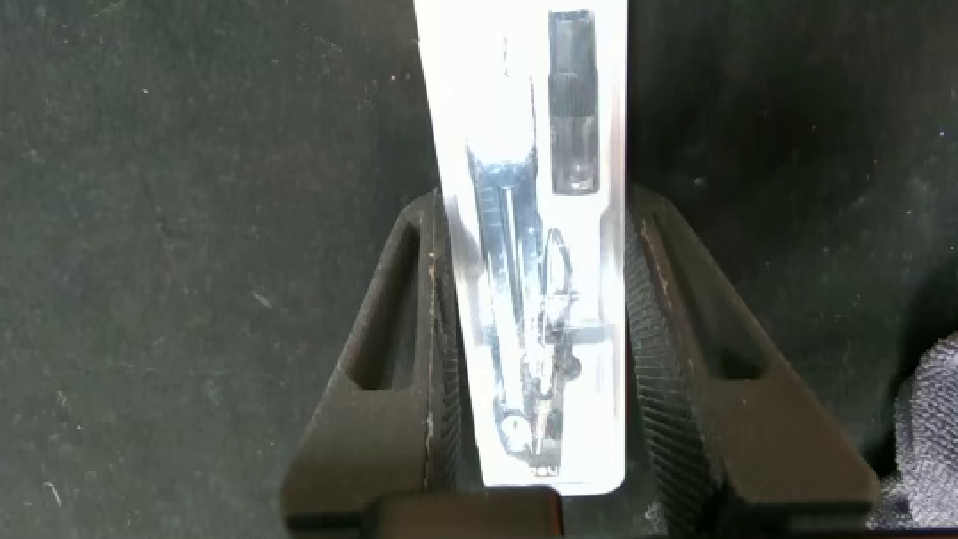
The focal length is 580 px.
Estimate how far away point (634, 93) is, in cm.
11.0
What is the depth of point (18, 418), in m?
0.15
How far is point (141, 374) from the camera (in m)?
0.14
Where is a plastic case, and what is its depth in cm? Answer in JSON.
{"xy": [522, 8], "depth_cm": 9.6}
